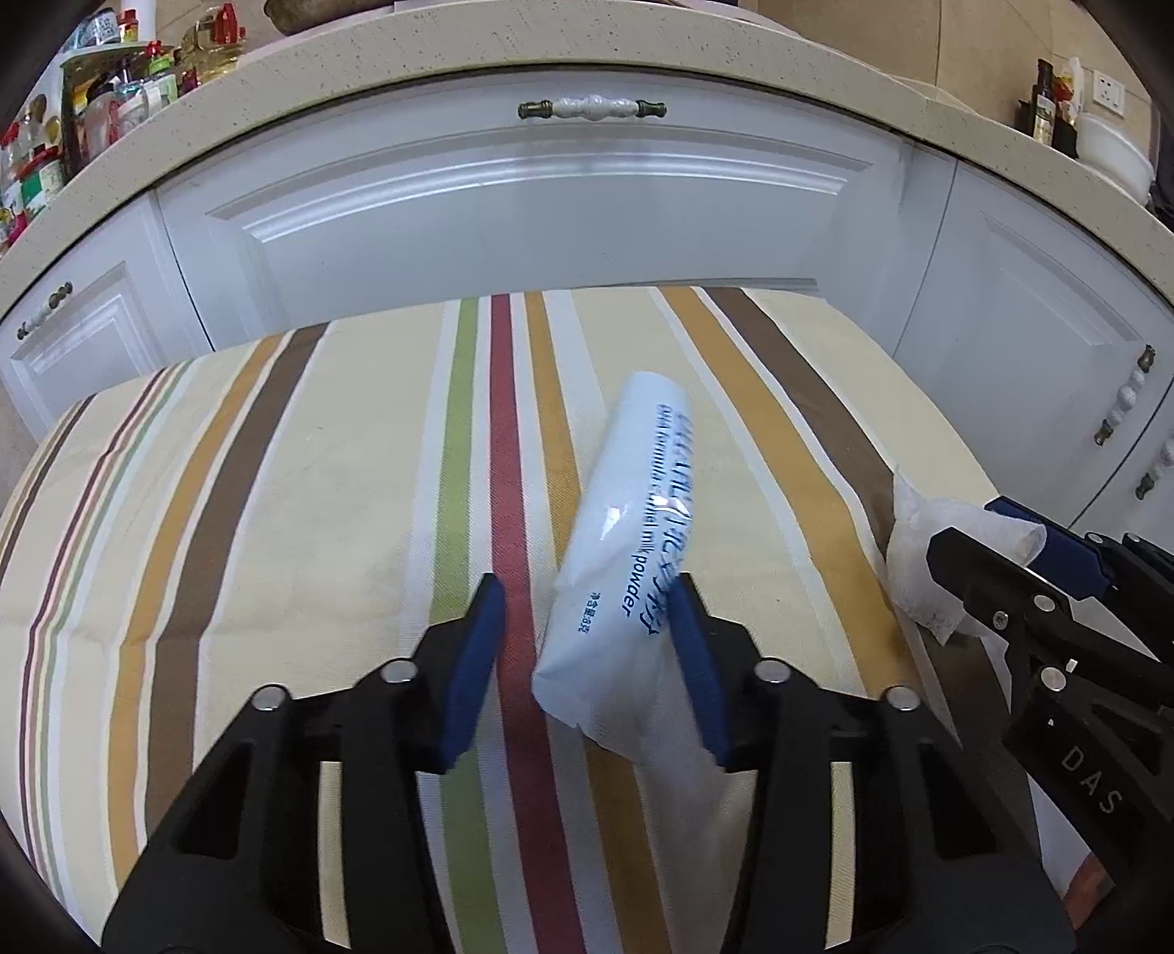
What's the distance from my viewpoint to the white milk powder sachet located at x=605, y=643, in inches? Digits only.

4.2

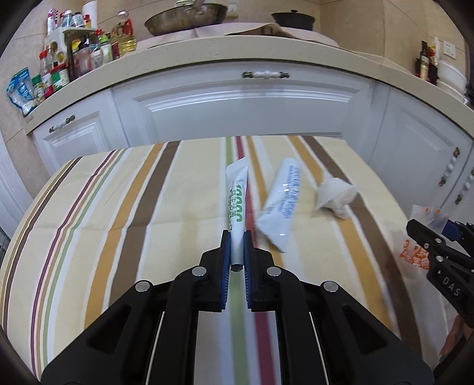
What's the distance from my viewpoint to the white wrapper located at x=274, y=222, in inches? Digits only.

6.7

